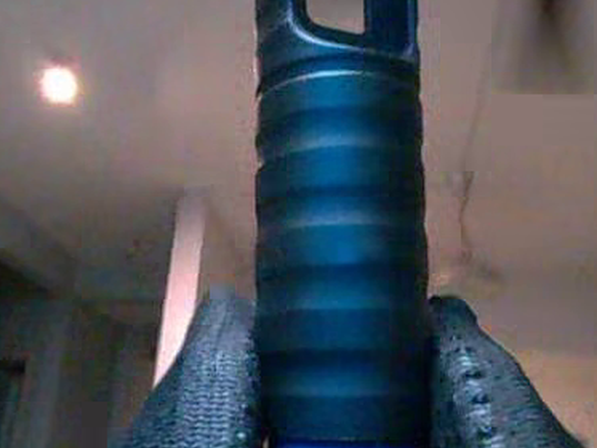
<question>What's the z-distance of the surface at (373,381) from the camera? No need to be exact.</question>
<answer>Approximately 3 inches.</answer>
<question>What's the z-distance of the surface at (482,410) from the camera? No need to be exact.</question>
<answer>Approximately 3 inches.</answer>
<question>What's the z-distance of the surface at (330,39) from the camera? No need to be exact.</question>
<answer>Approximately 3 inches.</answer>
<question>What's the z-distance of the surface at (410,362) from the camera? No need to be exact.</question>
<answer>Approximately 3 inches.</answer>
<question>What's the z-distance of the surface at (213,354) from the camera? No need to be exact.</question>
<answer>Approximately 3 inches.</answer>
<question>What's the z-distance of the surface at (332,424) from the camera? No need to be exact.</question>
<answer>Approximately 3 inches.</answer>
